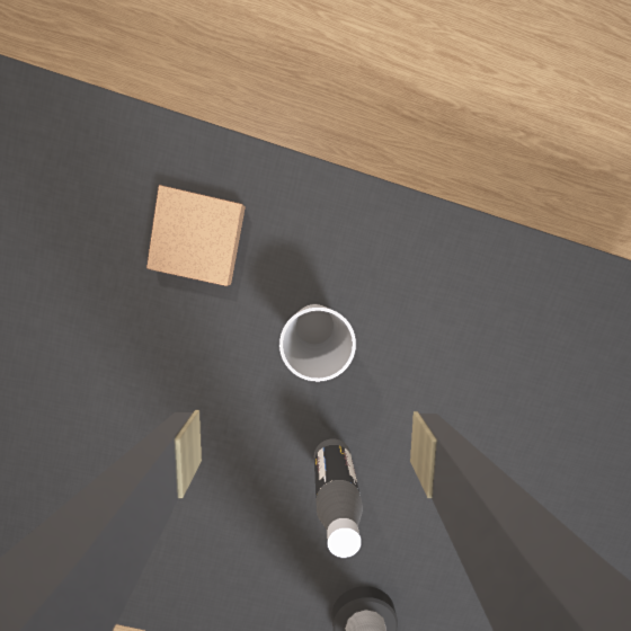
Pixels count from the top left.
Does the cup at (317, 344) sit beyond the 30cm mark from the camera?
yes
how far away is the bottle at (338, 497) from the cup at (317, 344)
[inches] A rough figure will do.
7in
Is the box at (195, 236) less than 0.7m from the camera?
yes
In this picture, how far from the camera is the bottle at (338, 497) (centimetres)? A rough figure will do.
37cm
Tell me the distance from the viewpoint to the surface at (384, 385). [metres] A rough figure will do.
0.46m
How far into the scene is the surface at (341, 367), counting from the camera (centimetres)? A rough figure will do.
36cm
